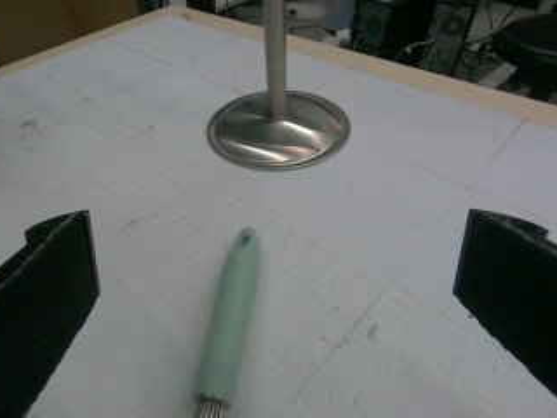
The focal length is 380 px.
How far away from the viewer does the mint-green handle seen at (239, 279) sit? approx. 24cm
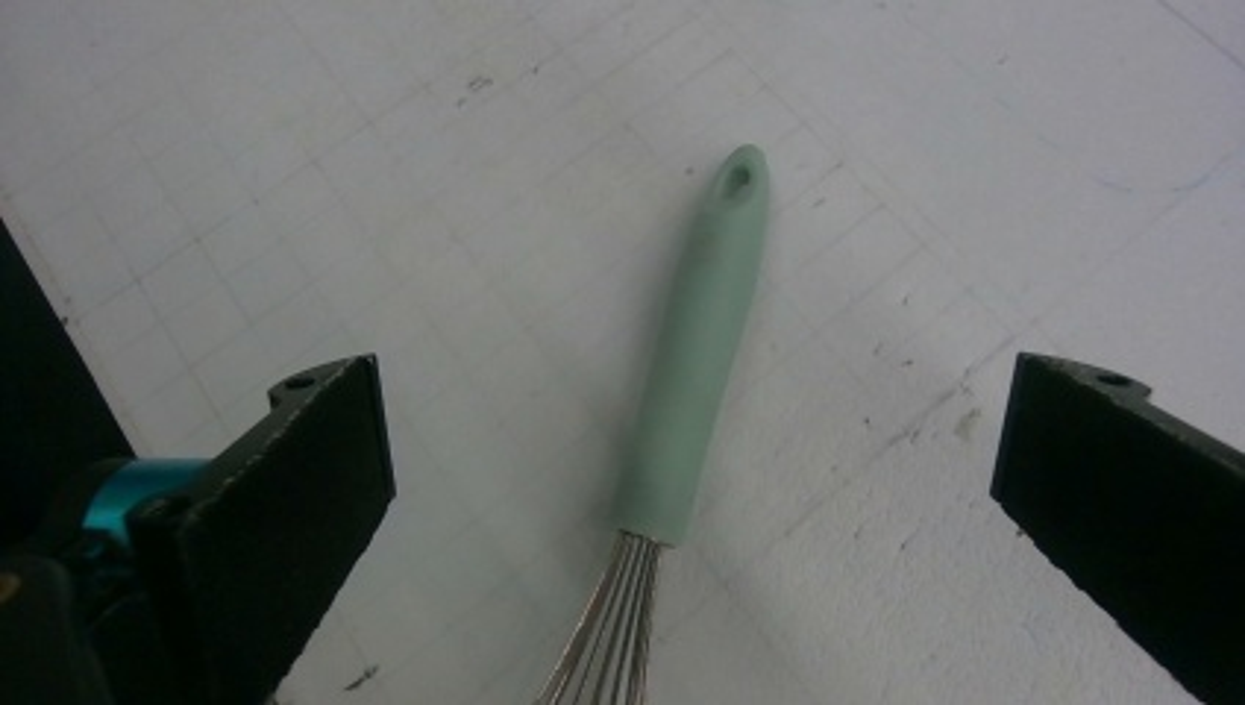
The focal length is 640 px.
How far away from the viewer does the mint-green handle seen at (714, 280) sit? approx. 18cm
